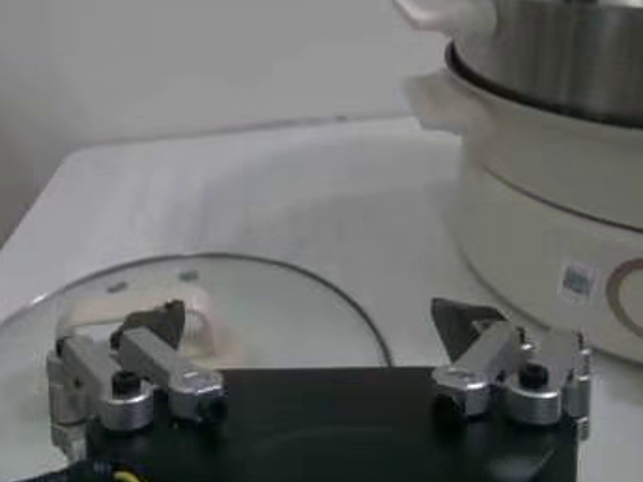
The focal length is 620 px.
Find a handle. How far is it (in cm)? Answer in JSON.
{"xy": [442, 8], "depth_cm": 34.4}
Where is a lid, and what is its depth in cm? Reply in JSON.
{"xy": [270, 316], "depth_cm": 40.9}
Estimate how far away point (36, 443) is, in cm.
33.5
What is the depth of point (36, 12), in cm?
67.2
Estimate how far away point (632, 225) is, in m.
0.300
